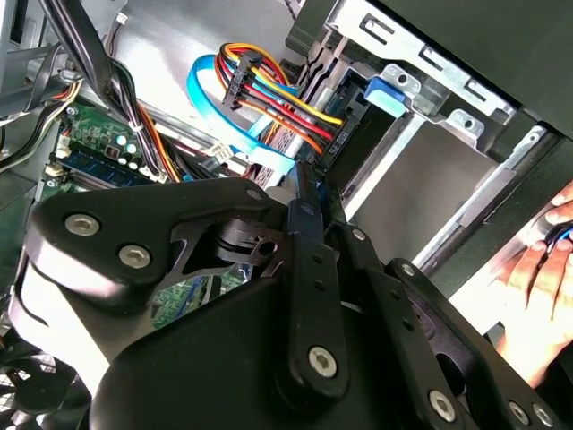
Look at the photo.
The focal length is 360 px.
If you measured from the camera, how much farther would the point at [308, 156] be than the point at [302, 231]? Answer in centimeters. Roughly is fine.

Roughly 6 centimetres farther from the camera.

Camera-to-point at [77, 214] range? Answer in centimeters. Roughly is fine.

About 7 centimetres from the camera.

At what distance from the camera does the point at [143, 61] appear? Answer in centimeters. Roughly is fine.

28 centimetres from the camera.

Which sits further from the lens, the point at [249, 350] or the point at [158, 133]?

The more distant is the point at [158, 133].

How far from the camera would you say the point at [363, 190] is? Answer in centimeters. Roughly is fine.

I'd say 17 centimetres.

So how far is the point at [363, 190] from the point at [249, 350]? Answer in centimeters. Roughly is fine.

I get 11 centimetres.

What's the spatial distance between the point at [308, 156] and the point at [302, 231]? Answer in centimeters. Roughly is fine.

7 centimetres or so.

